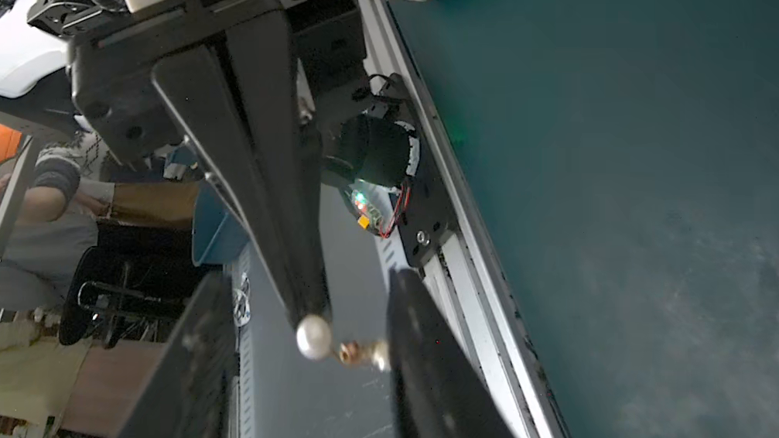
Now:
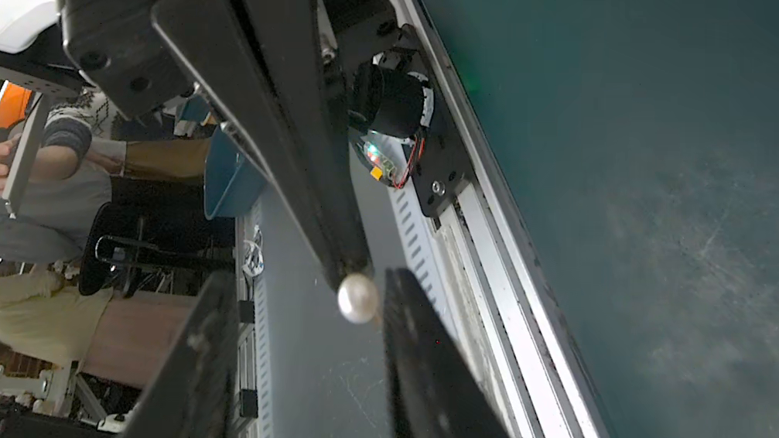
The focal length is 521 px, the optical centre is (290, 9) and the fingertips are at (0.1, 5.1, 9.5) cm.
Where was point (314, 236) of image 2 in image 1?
[281, 281]
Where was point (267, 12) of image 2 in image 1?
[252, 78]
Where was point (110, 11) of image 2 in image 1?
[116, 68]
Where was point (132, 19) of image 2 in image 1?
[135, 76]
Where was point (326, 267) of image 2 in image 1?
[290, 310]
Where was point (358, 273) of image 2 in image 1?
[316, 315]
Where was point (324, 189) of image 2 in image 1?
[292, 240]
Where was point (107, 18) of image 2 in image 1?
[113, 73]
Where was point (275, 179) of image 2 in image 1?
[250, 228]
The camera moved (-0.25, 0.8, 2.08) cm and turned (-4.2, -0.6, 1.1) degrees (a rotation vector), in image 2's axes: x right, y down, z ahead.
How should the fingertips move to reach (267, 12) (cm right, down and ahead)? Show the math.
Same point in image 1: (252, 78)
Lens distortion: small, but non-square pixels can throw off triangulation
Estimated depth: about 12.8 cm
Right of the camera = (x - centre x) * depth / focal length = (267 - 290) * 12.8 / 521 = -0.6 cm
Down from the camera = (y - centre y) * depth / focal length = (12 - 9) * 12.8 / 521 = 0.1 cm
From the fingertips = (right, down, depth) - fingertips = (-0.6, 0.1, 12.8) - (0.1, 5.1, 9.5) = (-0.7, -5.0, 3.3) cm
Between the fingers? no
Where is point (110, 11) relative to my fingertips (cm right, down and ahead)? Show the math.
Same point in image 1: (116, 68)
Lens distortion: small, but non-square pixels can throw off triangulation
Estimated depth: about 14.1 cm
Right of the camera = (x - centre x) * depth / focal length = (110 - 290) * 14.1 / 521 = -4.9 cm
Down from the camera = (y - centre y) * depth / focal length = (11 - 9) * 14.1 / 521 = 0.1 cm
From the fingertips = (right, down, depth) - fingertips = (-4.9, 0.1, 14.1) - (0.1, 5.1, 9.5) = (-5.0, -5.0, 4.6) cm
Between the fingers? no
